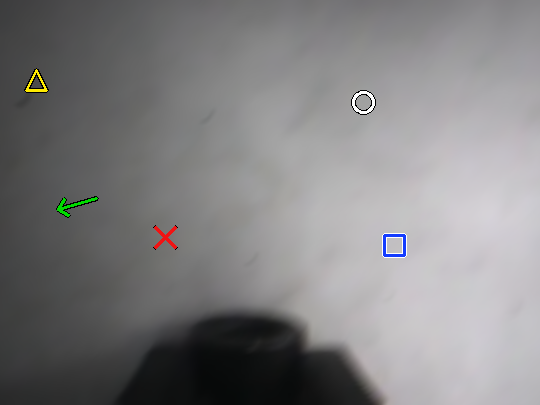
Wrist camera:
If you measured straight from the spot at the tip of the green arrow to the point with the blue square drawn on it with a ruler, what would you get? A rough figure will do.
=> Approx. 2 inches.
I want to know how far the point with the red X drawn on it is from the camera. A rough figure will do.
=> Approx. 5 inches.
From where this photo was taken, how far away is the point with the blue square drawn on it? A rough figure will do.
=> Approx. 5 inches.
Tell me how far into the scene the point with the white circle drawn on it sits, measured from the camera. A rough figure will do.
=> Approx. 5 inches.
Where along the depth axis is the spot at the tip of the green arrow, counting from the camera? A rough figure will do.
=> Approx. 4 inches.
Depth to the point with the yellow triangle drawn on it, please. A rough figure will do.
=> Approx. 4 inches.
